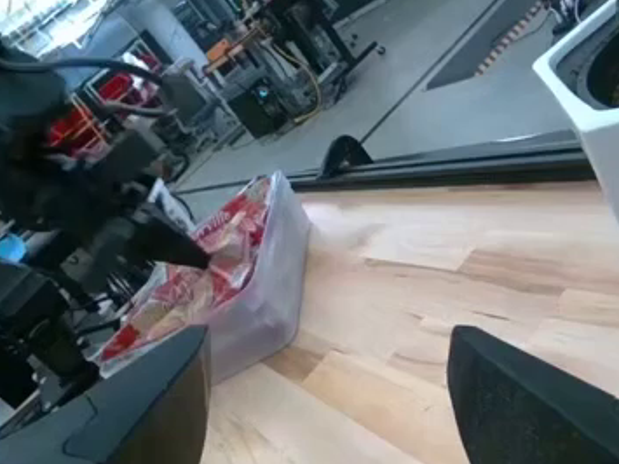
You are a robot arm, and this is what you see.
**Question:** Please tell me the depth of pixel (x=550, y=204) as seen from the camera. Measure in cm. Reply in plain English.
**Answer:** Pixel (x=550, y=204) lies at roughly 39.2 cm from the camera.

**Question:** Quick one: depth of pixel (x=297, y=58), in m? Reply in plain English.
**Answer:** From the viewpoint of this photo, pixel (x=297, y=58) is 4.309 m away.

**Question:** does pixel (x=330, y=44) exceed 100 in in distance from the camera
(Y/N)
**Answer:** Y

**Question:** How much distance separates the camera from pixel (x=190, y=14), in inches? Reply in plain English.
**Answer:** The camera is separated from pixel (x=190, y=14) by 179.3 in.

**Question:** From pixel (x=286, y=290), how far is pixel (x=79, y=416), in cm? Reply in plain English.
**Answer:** Between pixel (x=286, y=290) and pixel (x=79, y=416), the distance is 41.7 cm.

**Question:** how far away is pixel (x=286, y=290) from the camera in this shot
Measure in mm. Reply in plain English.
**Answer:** In camera coordinates, pixel (x=286, y=290) has a depth of 483 mm.

